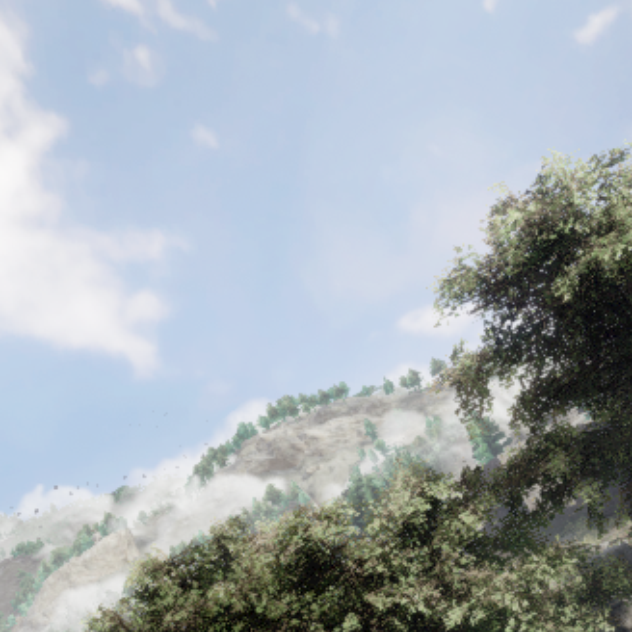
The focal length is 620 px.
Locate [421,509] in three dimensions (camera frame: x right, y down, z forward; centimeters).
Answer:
(227, 438, 1311)

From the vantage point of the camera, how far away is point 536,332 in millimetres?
13957

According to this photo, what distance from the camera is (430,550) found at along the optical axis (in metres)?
12.9

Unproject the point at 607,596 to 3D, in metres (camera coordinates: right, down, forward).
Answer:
(6.07, 5.98, 12.39)

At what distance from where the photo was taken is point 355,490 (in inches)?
2145

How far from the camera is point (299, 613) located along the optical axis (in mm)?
11016

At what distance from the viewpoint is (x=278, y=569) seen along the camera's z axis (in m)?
12.7

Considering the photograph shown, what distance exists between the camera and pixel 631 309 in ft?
45.2

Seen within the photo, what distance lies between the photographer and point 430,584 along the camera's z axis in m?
11.0

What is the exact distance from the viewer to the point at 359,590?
11.4 m

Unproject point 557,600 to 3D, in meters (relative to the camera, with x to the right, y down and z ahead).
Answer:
(5.23, 6.30, 12.82)

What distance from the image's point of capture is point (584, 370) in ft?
51.1
